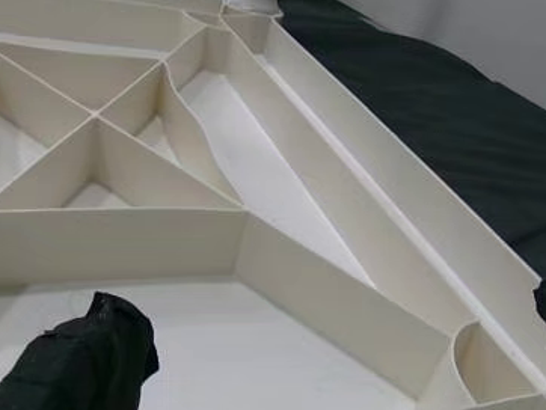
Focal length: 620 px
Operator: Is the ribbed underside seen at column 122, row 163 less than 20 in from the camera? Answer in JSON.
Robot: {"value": true}
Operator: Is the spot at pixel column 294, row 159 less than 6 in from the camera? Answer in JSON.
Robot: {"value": false}
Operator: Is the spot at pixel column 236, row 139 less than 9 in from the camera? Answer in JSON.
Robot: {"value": false}
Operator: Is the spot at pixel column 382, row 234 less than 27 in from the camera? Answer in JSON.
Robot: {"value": true}
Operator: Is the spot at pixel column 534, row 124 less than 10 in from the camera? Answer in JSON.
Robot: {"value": false}
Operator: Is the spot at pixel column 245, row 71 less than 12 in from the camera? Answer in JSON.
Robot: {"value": false}
